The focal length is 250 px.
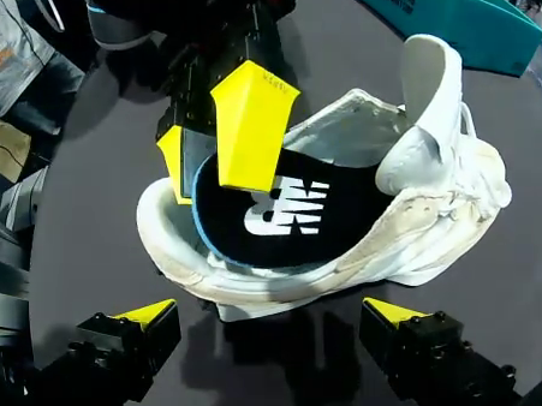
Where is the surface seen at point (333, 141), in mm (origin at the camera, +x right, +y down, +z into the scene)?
(35, -35, 136)

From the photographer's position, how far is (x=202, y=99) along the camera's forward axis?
117 mm

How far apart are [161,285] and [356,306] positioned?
163 millimetres

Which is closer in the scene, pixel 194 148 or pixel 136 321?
pixel 136 321

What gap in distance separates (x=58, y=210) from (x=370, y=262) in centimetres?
35.2

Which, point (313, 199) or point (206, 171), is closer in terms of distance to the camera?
point (206, 171)

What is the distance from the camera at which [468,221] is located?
0.137 m

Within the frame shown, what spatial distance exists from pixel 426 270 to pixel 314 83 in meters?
0.239

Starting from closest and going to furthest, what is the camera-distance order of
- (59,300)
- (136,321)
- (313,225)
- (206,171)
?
(136,321)
(206,171)
(313,225)
(59,300)

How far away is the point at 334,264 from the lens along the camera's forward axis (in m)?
0.105

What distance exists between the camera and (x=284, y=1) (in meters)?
0.100

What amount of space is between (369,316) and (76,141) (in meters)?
0.420

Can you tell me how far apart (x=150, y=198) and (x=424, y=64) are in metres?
0.128

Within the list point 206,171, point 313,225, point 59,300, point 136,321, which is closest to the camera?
point 136,321

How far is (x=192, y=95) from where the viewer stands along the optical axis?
0.375 feet

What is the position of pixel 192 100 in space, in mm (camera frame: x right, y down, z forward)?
(-38, -51, 114)

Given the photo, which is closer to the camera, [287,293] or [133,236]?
[287,293]

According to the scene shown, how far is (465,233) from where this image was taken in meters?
0.139

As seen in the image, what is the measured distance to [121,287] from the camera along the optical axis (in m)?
0.200

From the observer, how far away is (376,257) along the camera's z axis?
10.7 cm

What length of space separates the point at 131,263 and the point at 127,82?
0.305 metres

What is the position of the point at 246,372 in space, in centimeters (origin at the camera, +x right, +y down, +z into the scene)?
(-1.8, 13.0, 16.3)

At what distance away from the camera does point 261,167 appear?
0.087 meters
